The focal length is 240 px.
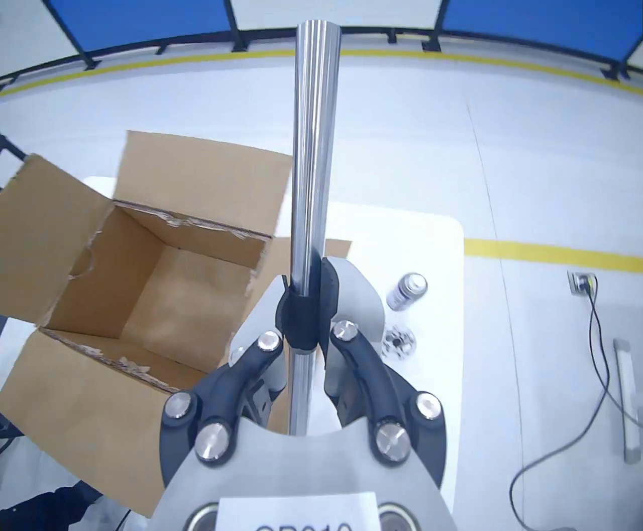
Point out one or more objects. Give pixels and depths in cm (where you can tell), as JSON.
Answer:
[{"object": "small metal can", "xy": [406, 290], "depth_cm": 38.4}, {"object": "box", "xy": [201, 166], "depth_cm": 39.9}, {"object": "rod", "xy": [313, 150]}]

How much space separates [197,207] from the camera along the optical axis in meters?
0.384

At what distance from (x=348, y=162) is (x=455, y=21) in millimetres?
1489

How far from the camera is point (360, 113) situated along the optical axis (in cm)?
150.0

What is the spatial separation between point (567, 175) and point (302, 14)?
2.062 m

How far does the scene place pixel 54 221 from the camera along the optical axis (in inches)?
13.71

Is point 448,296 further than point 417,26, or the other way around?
point 417,26

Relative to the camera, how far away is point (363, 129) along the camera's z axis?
1.444 m

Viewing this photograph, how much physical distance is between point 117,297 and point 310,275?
0.500 meters

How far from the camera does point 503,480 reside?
2.565ft

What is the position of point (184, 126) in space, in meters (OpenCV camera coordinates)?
(-0.844, -0.917, 1.554)

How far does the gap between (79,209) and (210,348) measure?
0.317 metres

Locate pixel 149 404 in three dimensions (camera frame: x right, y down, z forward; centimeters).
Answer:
(-18.9, 15.7, 27.8)

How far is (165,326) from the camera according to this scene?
18.77 inches

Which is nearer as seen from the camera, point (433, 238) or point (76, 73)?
point (433, 238)

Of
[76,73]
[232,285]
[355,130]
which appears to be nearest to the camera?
[232,285]

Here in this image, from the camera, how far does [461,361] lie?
42.4 centimetres

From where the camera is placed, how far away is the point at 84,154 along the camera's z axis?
1511 mm
